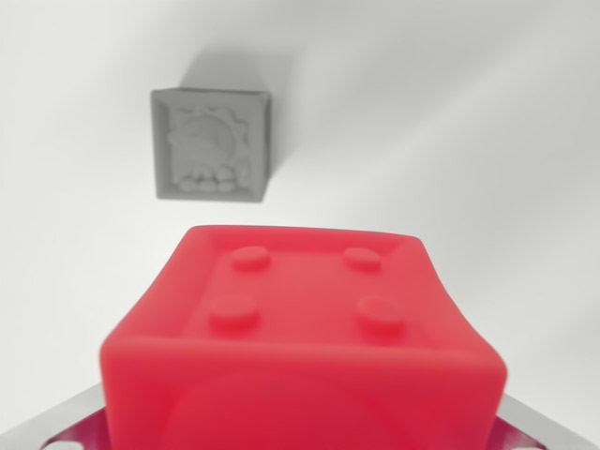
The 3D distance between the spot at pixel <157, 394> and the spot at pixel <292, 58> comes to 23.7 centimeters.
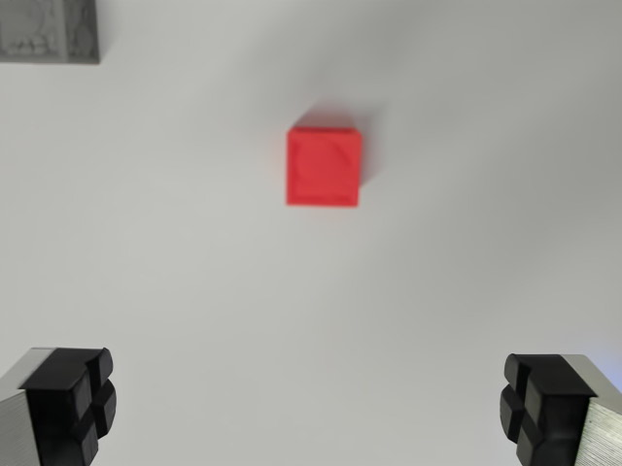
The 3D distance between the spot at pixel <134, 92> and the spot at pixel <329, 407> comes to 33.2 centimeters.
